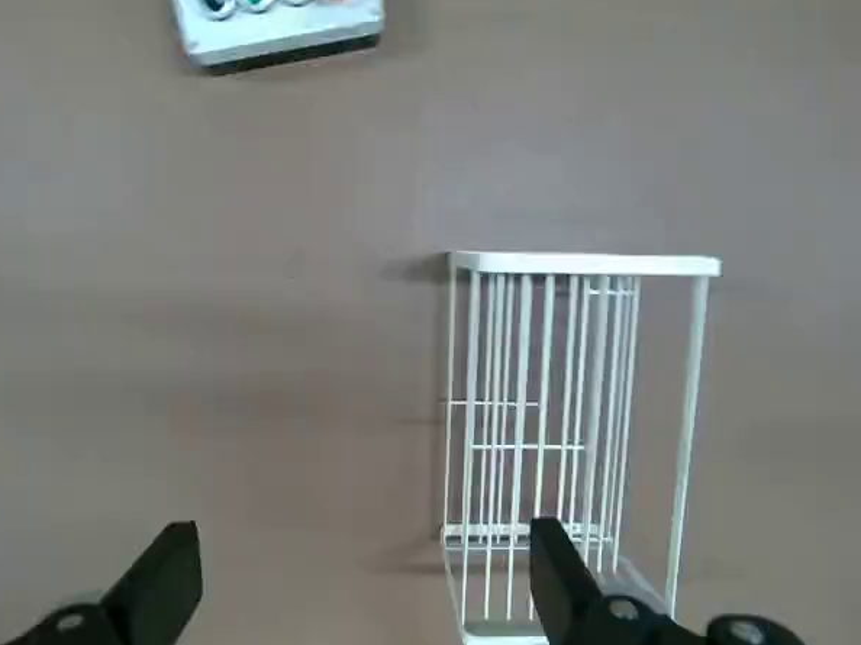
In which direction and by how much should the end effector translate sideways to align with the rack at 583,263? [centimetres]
13.6 cm right, approximately.

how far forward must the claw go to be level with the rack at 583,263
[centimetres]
Estimated 24.9 cm.

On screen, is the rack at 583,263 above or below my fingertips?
The rack at 583,263 appears above the fingertips in the 2D image.

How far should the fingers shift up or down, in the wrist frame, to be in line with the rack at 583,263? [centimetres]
7.0 cm up in the wrist view.

